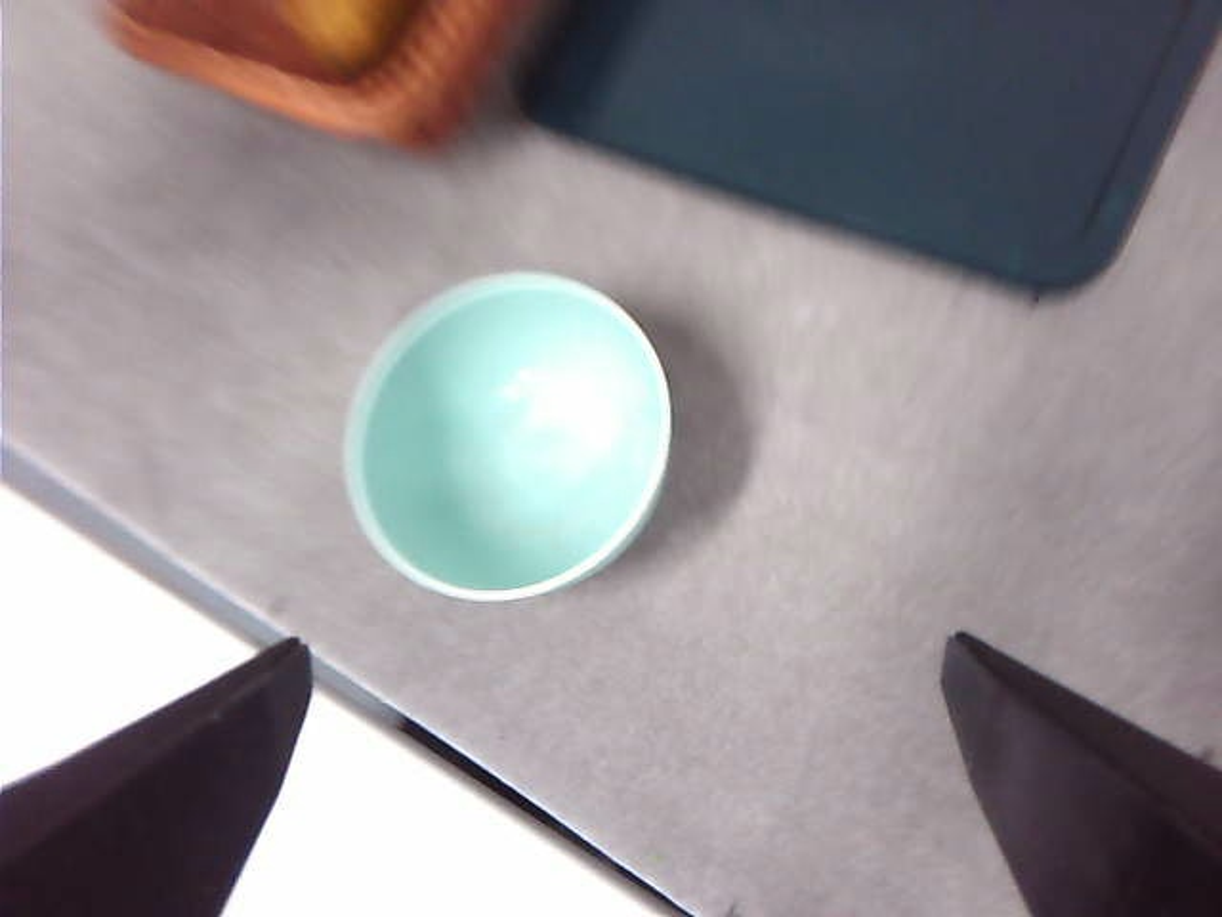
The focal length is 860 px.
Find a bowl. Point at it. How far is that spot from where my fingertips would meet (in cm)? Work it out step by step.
Where the fingertips would meet: pixel (633, 663), depth ≈ 12.3 cm
Bowl: pixel (508, 436), depth ≈ 35.3 cm
Forward = object depth − fingertip depth = 35.3 − 12.3 = 23.0 cm
Right of the fingertips ≈ -4.9 cm
Down from the fingertips ≈ -3.8 cm
Straight-line distance = √(forward² + right² + down²) = √(23.0² + (-4.9)² + (-3.8)²) = 23.8 cm
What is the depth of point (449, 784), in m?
0.330
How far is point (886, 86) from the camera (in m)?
0.363
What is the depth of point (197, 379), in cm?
41.2
